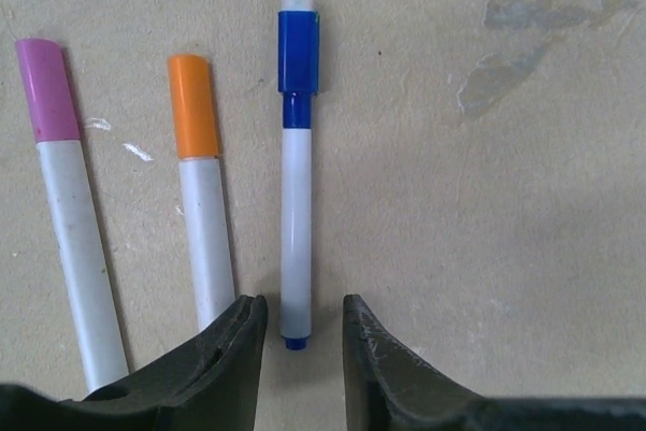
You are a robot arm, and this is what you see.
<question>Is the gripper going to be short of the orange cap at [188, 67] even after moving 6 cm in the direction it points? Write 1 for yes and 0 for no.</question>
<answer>0</answer>
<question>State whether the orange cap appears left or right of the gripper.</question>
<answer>Left</answer>
